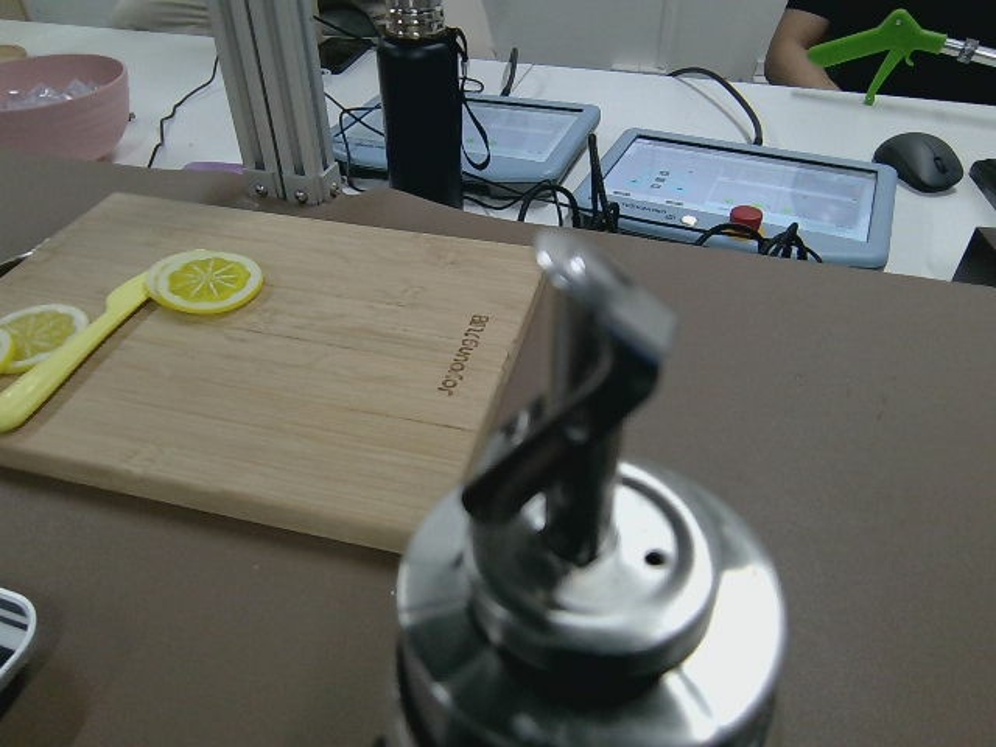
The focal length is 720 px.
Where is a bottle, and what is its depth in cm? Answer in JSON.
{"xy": [416, 50], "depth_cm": 59.9}
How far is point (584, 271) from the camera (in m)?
0.141
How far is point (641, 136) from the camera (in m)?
0.835
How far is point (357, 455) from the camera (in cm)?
32.9
